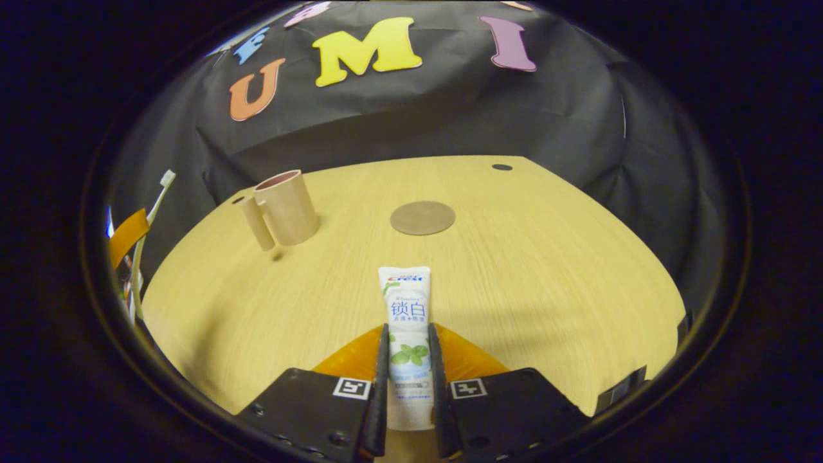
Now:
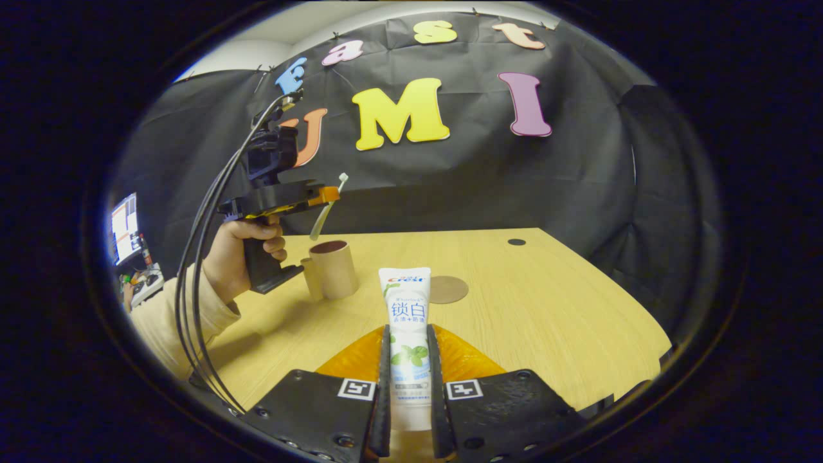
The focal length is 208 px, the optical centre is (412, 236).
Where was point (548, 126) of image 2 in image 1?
[532, 63]
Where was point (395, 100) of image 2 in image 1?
[360, 38]
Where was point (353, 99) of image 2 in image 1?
[314, 44]
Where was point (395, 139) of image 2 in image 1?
[359, 71]
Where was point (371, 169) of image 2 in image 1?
[334, 102]
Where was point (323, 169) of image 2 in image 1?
[279, 111]
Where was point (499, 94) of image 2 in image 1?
[479, 32]
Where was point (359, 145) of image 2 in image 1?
[319, 82]
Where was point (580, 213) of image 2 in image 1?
[568, 147]
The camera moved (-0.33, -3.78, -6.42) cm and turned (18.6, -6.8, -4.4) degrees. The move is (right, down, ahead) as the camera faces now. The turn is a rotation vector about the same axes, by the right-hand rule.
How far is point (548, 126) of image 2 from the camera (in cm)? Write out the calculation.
In image 1: (532, 63)
Lens distortion: too large to triangulate
Depth by eye ≈ 46.1 cm
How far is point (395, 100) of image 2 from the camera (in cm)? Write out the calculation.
In image 1: (360, 38)
Lens distortion: too large to triangulate
Depth by eye ≈ 61.9 cm
